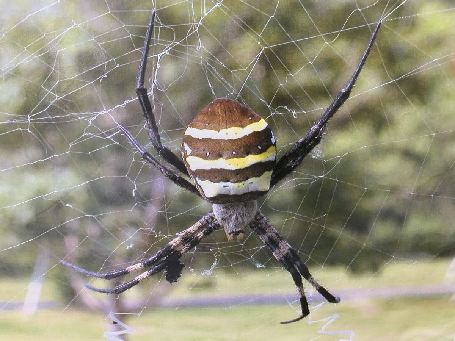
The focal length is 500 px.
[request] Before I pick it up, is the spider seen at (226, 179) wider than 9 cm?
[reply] no
